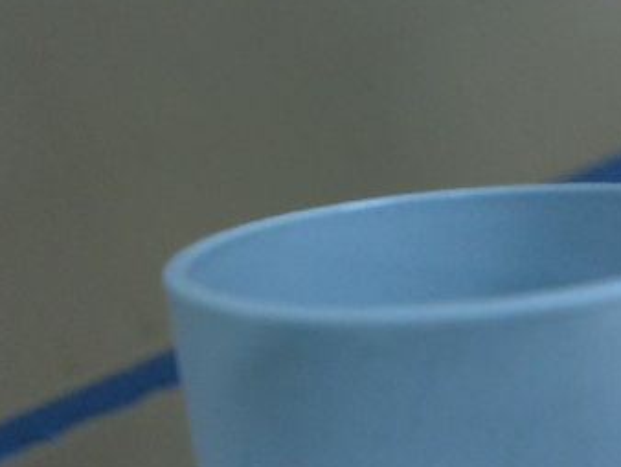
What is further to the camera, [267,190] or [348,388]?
[267,190]

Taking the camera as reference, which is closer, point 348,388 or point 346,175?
point 348,388

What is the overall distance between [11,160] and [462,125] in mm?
118

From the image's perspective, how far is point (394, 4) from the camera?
0.23m

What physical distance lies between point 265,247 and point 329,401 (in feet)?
0.23

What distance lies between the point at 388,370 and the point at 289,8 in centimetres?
14.0

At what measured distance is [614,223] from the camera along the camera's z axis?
0.17 metres

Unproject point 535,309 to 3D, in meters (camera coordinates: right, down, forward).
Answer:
(0.029, 0.010, 0.110)

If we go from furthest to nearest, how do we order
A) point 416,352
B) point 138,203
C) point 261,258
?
point 138,203
point 261,258
point 416,352

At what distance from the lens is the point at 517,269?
0.17 metres

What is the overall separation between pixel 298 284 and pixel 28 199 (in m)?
0.09

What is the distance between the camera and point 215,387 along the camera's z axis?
0.13 metres

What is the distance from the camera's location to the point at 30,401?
231mm

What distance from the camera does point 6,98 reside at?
22.2 centimetres

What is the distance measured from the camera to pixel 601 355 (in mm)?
112

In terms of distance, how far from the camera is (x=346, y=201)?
0.23 m

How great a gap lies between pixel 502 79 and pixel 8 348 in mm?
148

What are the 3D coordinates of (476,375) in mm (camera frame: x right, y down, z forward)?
(21, 18, 108)

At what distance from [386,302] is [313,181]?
67mm

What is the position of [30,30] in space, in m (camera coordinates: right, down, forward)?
(-0.071, -0.052, 0.221)

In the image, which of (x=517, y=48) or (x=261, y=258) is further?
(x=517, y=48)

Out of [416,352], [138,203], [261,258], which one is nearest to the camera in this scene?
[416,352]

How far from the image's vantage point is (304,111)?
0.23 m
